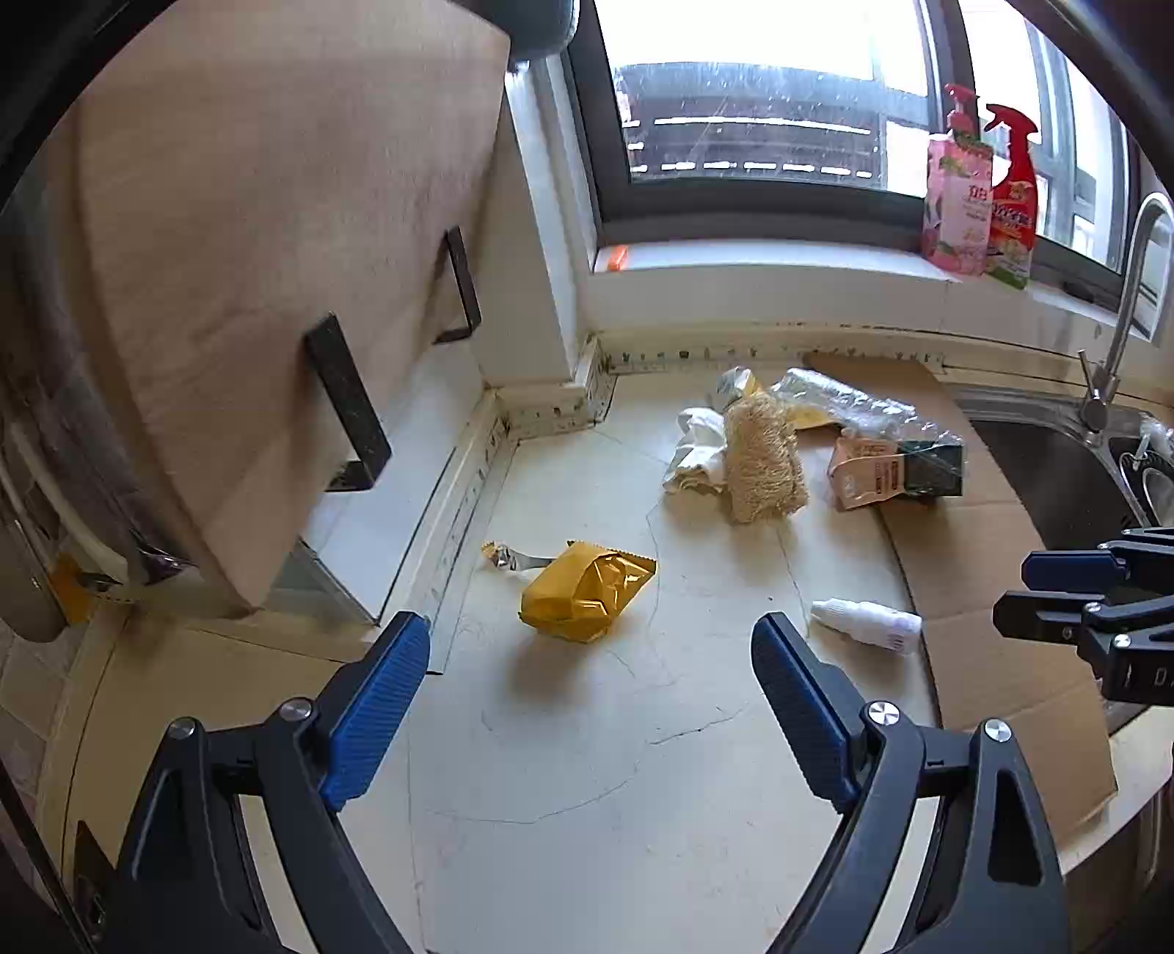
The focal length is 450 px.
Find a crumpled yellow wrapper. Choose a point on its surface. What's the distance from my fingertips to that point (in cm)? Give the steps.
Where the fingertips would meet: at (583, 614), depth: about 13.1 cm
Crumpled yellow wrapper: at (584, 593), depth: about 26.1 cm
Forward = object depth - fingertip depth = 26.1 - 13.1 = 13.0 cm
Right of the fingertips: about 0.0 cm
Down from the fingertips: about 2.2 cm
Total distance = sqrt(forward^2 + right^2 + down^2) = sqrt(13.0^2 + 0.0^2 + 2.2^2) = 13.2 cm
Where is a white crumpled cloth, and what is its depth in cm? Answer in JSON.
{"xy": [694, 448], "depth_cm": 33.5}
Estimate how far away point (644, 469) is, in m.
0.375
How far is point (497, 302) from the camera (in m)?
0.367
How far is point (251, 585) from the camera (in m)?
0.135
